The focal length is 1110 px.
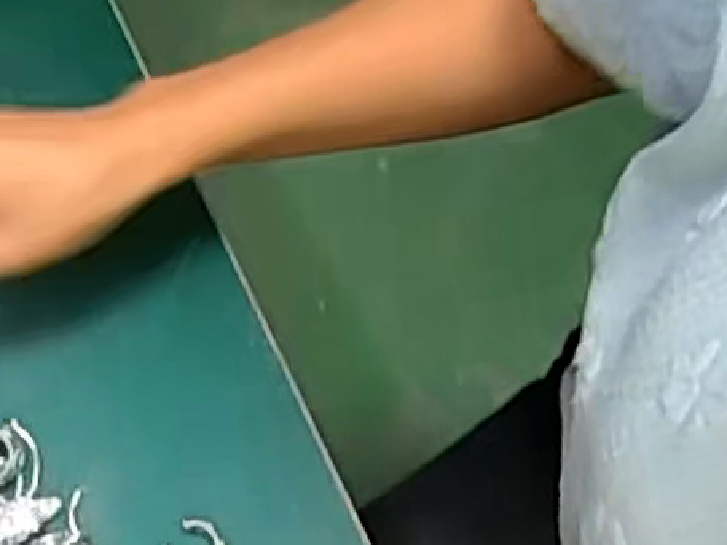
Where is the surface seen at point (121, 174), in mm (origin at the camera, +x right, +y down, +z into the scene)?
(-90, -36, 412)

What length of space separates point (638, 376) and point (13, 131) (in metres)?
0.252

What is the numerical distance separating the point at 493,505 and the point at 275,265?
70.2cm

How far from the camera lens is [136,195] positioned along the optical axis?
0.416m

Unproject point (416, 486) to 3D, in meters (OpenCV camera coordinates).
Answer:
(0.028, 0.113, 0.584)

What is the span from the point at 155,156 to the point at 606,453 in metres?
0.208

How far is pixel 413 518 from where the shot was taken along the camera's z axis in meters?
0.564

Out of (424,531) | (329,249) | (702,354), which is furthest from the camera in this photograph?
(329,249)

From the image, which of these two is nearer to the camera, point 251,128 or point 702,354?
point 702,354

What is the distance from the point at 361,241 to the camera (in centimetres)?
125.8

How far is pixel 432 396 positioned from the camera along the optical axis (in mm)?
1187

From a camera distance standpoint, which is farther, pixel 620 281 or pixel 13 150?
pixel 13 150

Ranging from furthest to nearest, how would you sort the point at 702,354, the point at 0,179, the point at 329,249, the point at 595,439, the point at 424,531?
the point at 329,249, the point at 424,531, the point at 0,179, the point at 595,439, the point at 702,354

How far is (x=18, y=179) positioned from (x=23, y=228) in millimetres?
18

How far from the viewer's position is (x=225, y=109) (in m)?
0.422

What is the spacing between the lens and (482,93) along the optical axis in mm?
447

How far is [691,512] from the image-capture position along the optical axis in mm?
265

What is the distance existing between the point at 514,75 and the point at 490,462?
0.749 ft

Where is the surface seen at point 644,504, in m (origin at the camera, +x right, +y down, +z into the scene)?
(0.069, 0.057, 0.277)

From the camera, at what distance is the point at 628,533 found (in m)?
0.285

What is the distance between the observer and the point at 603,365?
305 mm

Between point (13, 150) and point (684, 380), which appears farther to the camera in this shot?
point (13, 150)
